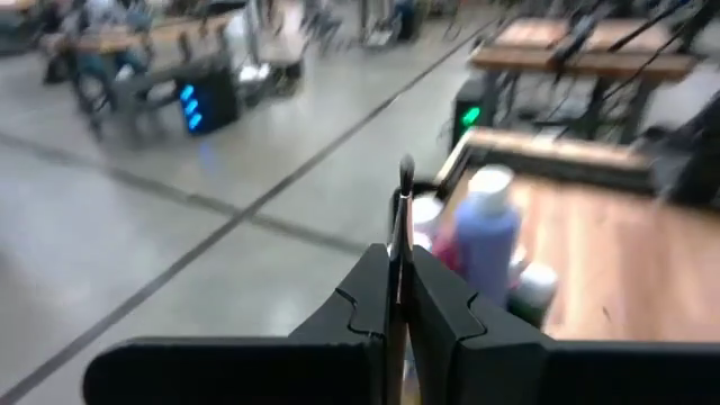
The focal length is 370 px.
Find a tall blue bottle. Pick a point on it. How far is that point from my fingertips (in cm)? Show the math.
Where the fingertips would meet: at (396, 269), depth ≈ 11.0 cm
Tall blue bottle: at (486, 214), depth ≈ 27.9 cm
Ahead = object depth − fingertip depth = 27.9 − 11.0 = 16.9 cm
Right of the fingertips ≈ 8.5 cm
Down from the fingertips ≈ -1.2 cm
Distance = √(ahead² + right² + down²) = √(16.9² + 8.5² + (-1.2)²) = 19.0 cm
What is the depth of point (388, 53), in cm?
549.8
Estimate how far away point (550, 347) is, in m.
0.04
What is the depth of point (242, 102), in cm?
383.0
